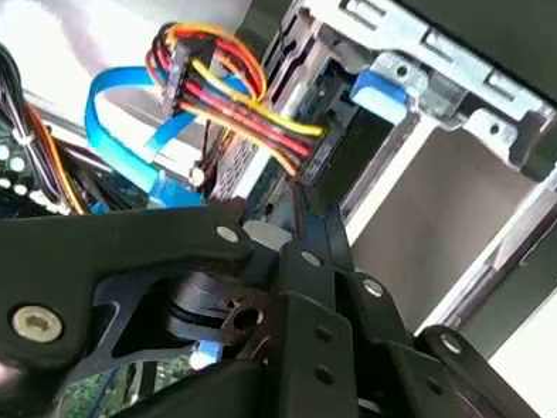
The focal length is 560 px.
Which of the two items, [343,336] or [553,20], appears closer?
[343,336]

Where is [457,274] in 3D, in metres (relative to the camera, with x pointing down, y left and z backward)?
(0.027, -0.073, -0.229)

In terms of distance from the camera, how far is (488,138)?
0.579ft

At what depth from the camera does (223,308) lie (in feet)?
0.38

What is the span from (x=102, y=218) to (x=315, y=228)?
60mm

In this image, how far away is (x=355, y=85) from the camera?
16.7 centimetres

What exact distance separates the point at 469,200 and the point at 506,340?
7.0cm

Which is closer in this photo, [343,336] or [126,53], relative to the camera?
[343,336]

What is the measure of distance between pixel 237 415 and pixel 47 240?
0.04 meters

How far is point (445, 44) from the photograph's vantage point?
0.498 feet

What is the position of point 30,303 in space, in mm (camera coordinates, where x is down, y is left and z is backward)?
(13, 33, -74)

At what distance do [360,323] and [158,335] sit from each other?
4.1 cm

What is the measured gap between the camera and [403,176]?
0.31 m

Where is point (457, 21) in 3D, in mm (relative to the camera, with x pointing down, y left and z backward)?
(-47, -45, -146)

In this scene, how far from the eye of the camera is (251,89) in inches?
8.48

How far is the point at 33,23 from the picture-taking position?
30.1 centimetres

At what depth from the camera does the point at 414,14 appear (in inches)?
5.85

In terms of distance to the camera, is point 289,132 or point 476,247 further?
point 476,247

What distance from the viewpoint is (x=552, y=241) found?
176mm

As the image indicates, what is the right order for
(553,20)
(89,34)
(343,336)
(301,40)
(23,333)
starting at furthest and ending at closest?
(89,34) > (301,40) > (553,20) > (343,336) > (23,333)

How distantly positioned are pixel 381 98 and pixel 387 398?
94 mm

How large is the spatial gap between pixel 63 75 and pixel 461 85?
0.750 feet

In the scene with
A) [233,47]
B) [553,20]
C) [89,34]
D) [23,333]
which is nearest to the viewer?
[23,333]
